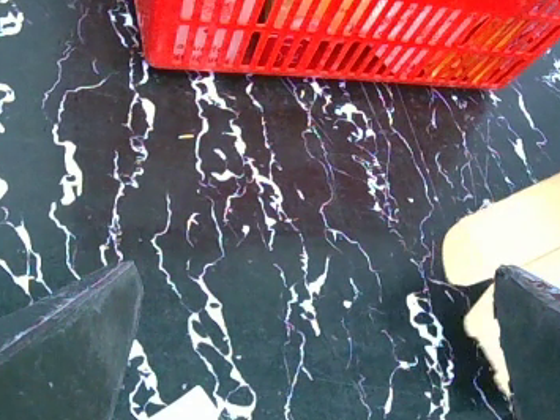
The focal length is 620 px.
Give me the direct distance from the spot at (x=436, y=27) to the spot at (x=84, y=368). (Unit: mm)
470mm

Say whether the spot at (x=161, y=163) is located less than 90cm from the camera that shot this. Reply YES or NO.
YES

